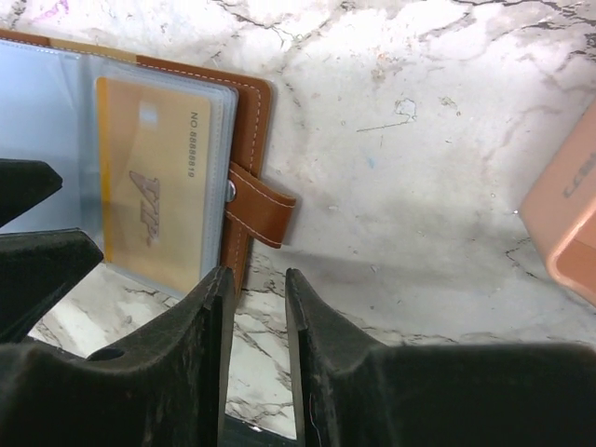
Depth of the spot at pixel (379,207) from the viewer? about 5.9 in
At what distance from the camera does the spot at pixel (207,167) appear? about 6.0 in
Checking: how far is the spot at pixel (311,330) from my camera right now? about 3.4 in
From the camera, how far is the spot at pixel (242,183)? about 6.0 in
Depth of the spot at pixel (299,223) from the viewer? about 6.4 in
i need the depth for the spot at pixel (187,88) about 5.6 in
depth from camera for the spot at pixel (532,322) about 5.7 in
Distance of the spot at pixel (187,88) relative to the spot at pixel (532,322)? about 5.8 in
